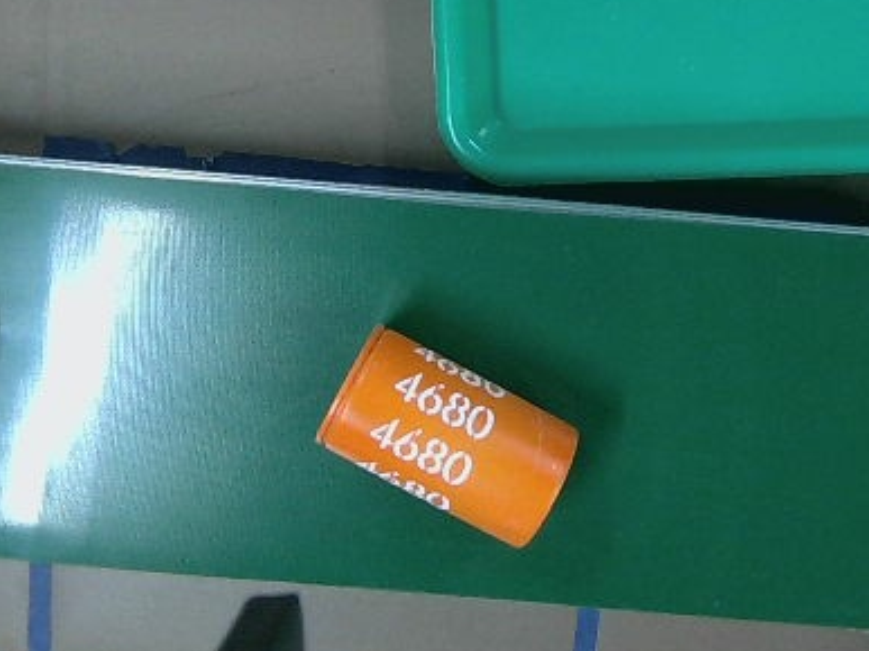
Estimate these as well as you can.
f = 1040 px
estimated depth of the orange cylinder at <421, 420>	14.3in
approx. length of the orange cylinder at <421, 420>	3.3in
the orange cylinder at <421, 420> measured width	1.9in
